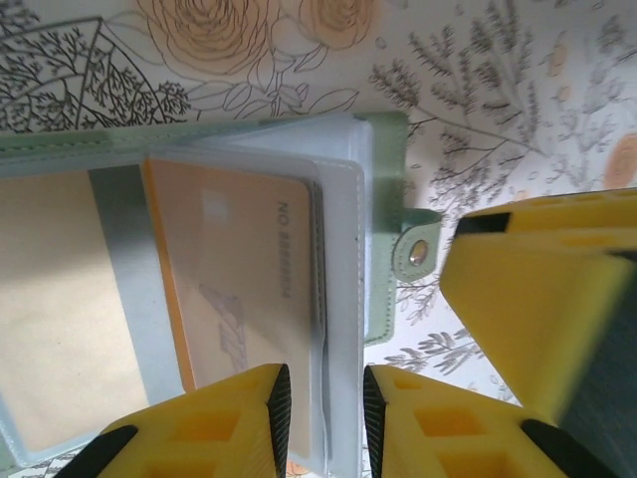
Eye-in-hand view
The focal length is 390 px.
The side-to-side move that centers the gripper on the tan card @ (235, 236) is 23 mm to the left.
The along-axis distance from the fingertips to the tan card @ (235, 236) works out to 17 mm.
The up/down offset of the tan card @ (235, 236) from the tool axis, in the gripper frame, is 31 mm up.
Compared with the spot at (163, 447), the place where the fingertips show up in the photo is higher.
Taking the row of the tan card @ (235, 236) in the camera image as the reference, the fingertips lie below it.
